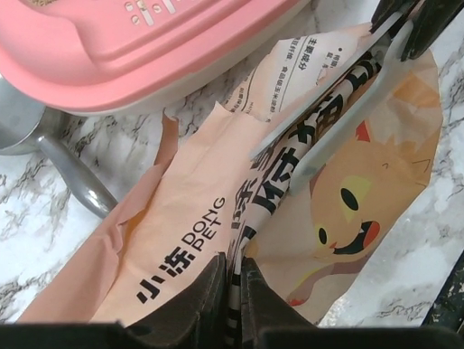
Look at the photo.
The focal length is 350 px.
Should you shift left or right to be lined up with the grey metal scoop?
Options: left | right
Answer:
left
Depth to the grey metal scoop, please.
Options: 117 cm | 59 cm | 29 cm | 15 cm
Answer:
29 cm
